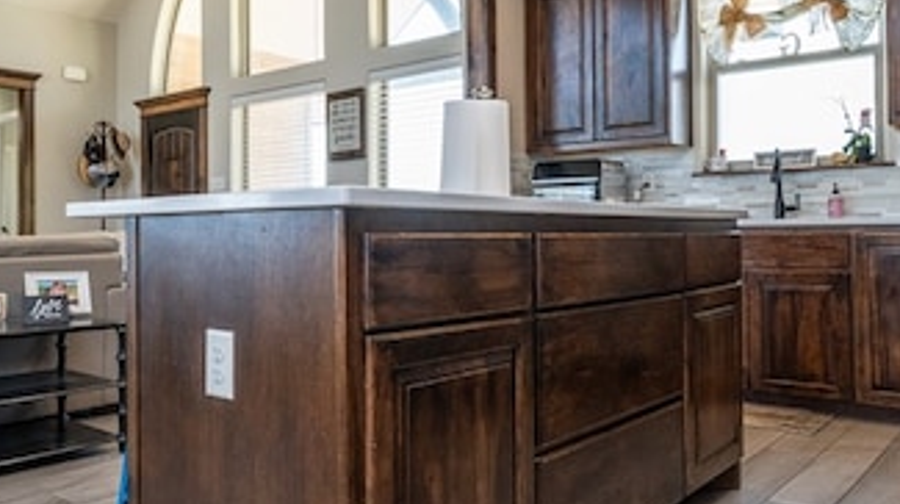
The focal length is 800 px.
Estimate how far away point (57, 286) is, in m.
3.452
